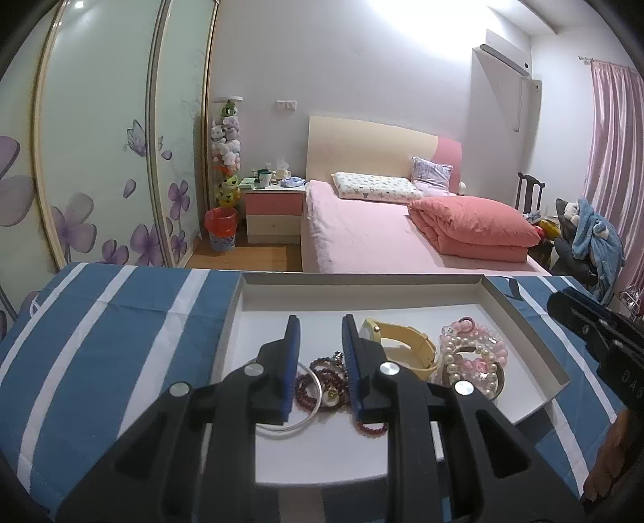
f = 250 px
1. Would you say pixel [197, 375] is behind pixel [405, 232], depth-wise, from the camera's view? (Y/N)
N
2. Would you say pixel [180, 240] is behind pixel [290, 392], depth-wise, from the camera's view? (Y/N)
Y
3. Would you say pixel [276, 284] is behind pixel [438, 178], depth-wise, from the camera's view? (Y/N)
N
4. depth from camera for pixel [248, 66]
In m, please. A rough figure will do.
1.5 m
